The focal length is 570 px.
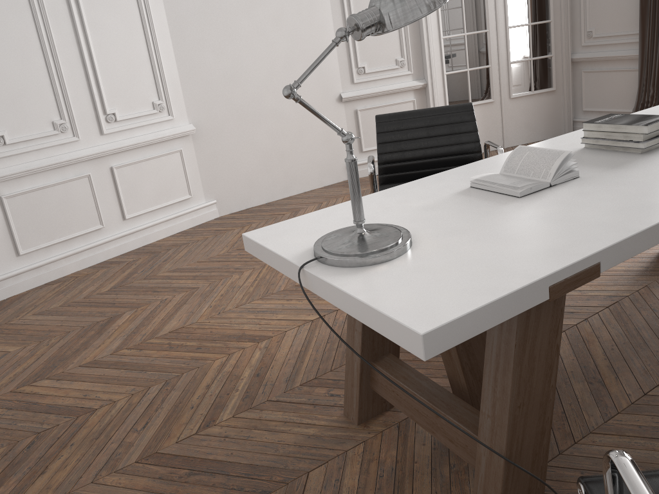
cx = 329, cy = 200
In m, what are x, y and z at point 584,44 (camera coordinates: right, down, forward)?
(2.52, -1.56, 5.64)

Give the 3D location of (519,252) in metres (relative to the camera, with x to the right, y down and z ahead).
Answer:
(0.46, 0.13, 1.38)

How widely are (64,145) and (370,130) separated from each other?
8.81ft

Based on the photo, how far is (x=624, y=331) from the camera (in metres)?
2.32

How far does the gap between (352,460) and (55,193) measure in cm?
295

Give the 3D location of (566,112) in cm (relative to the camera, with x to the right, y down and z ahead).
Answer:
(244, -91, 586)

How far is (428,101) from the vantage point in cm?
545

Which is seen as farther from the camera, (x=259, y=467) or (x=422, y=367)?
(x=422, y=367)

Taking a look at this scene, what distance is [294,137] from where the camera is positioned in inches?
200

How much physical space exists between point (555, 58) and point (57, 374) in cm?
517

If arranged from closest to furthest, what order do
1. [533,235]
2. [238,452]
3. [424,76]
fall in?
1. [533,235]
2. [238,452]
3. [424,76]

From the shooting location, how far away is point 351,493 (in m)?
1.71

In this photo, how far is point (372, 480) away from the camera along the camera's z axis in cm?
174

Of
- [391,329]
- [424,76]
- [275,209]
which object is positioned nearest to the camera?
[391,329]

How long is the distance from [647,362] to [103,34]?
3.81 meters

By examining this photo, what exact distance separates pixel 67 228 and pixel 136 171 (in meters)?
0.64

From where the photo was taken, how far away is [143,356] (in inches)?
106

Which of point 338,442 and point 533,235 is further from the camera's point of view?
point 338,442

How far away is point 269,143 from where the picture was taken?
16.3 feet

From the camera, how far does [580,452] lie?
1.73 meters

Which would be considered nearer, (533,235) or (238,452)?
(533,235)

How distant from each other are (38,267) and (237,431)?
242 cm

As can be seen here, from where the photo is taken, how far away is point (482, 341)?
5.85 feet
